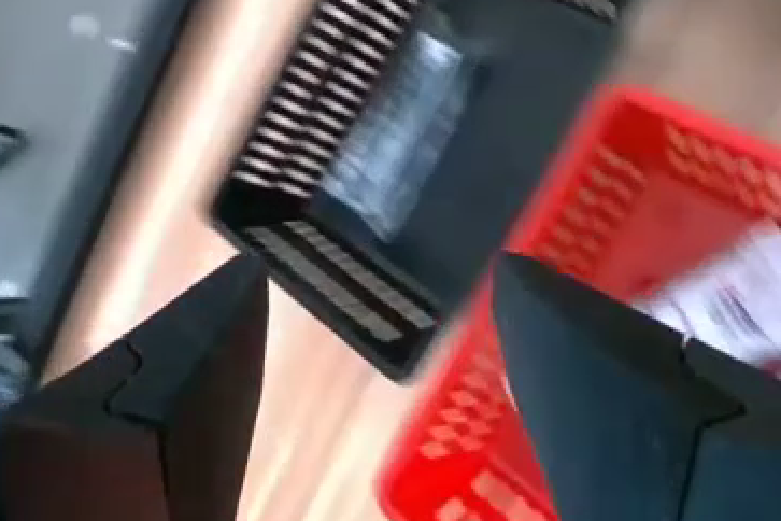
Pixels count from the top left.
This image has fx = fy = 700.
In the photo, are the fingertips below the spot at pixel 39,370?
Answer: no
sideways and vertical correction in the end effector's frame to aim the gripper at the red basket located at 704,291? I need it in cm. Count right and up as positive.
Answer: (11, -6)
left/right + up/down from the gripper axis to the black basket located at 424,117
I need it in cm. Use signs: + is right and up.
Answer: (3, -2)
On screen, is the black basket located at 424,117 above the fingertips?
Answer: yes
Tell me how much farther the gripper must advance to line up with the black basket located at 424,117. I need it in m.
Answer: 0.18
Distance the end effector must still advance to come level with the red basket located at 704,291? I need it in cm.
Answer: 10
